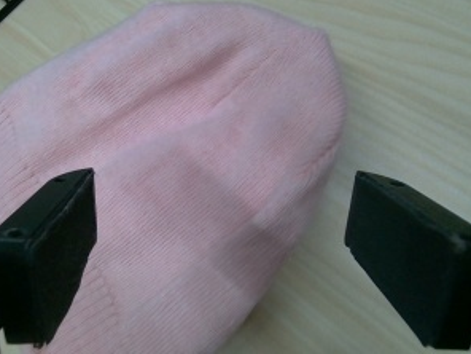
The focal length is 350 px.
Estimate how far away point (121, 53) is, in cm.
18.2
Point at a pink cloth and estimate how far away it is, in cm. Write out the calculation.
Location: (191, 104)
Edge pixels: (99, 38), (249, 310)
Size in pixels = sqrt((249 - 99)**2 + (310 - 38)**2) = 311 px
True size ~ 15.6 cm
Distance = focal length * true size / size in pixels = 350 * 15.6 / 311 = 17.6 cm
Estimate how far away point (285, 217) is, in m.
0.144
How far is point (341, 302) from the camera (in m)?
0.161
